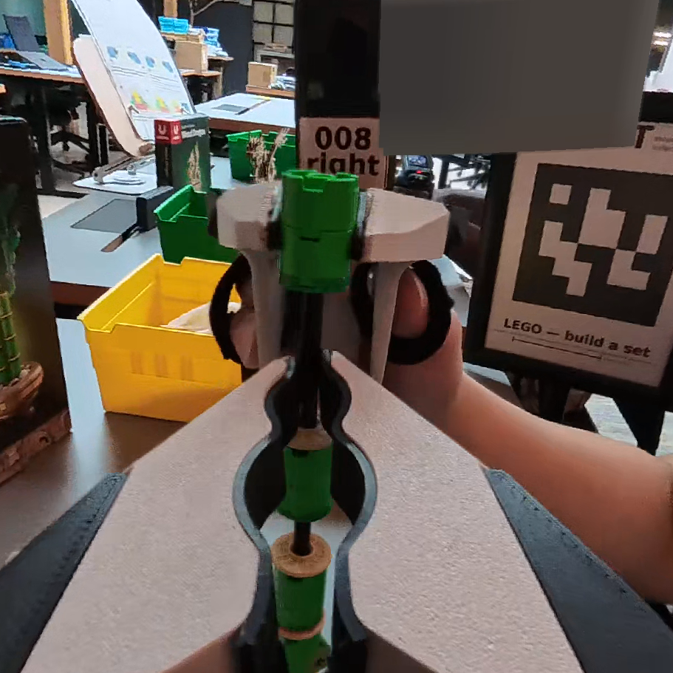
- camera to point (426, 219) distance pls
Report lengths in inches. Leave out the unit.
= 6.3
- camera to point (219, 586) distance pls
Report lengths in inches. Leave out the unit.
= 2.8
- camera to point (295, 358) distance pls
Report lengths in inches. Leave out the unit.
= 5.1
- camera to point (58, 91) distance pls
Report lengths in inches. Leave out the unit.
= 175.6
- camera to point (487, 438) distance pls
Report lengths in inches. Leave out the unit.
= 13.3
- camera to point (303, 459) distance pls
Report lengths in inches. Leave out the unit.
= 5.5
